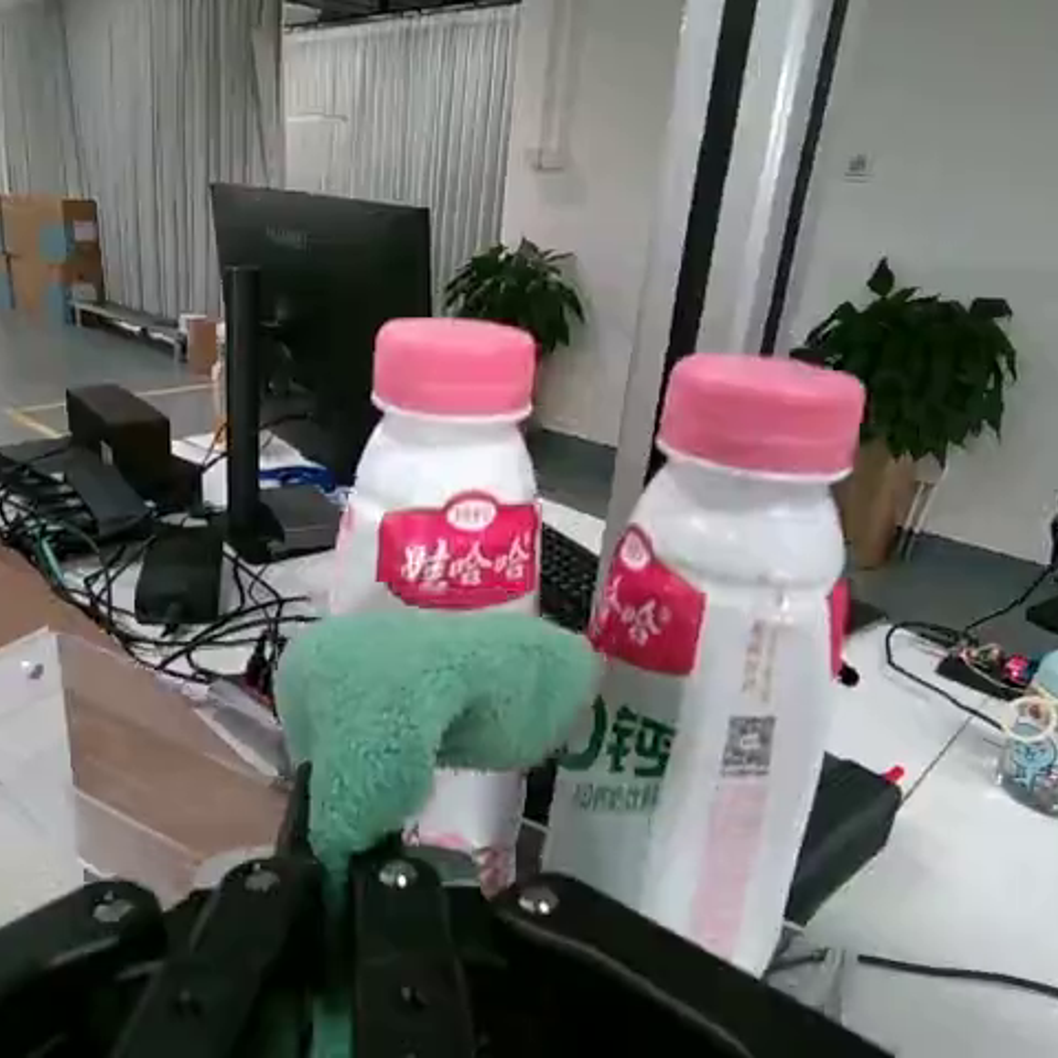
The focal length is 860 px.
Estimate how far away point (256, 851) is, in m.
0.131
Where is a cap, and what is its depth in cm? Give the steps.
Pixel: (746, 413)
Endpoints: (665, 401), (858, 425)
Span in pixels = sqrt((858 - 665)^2 + (425 - 401)^2) = 194 px
Physical span ≈ 3.8 cm
Depth = focal length * physical span / span in pixels = 860 * 3.8 / 194 = 16.8 cm
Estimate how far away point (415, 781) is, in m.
0.129
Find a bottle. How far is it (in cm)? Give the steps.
Pixel: (688, 776)
Endpoints: (589, 627), (835, 680)
Span in pixels = sqrt((835 - 589)^2 + (680 - 627)^2) = 252 px
Physical span ≈ 5.3 cm
Depth = focal length * physical span / span in pixels = 860 * 5.3 / 252 = 18.1 cm
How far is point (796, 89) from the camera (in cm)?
23.1
